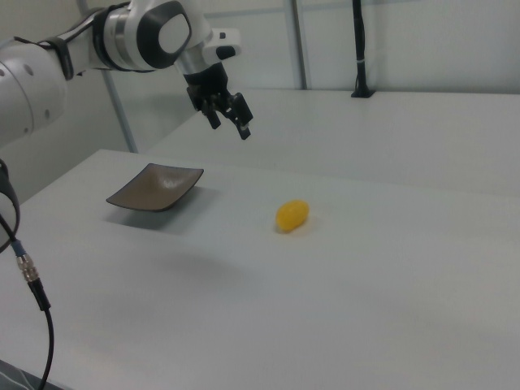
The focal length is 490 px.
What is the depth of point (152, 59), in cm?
76.0
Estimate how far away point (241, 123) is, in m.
0.935
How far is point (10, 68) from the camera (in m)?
0.575
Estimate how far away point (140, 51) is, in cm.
74.8
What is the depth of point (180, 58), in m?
0.856
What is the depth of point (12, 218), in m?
0.538
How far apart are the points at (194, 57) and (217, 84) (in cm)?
7.2
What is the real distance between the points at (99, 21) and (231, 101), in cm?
25.7
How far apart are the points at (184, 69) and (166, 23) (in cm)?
12.7
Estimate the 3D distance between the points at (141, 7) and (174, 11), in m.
0.050
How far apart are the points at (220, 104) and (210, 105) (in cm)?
4.1
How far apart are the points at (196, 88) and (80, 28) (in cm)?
21.8
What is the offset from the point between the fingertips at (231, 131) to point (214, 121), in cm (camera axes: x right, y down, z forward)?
-3.8, -2.2, 1.6
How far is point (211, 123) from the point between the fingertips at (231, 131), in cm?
4.9
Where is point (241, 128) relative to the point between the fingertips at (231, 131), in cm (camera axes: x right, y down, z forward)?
2.2, 0.2, -5.4
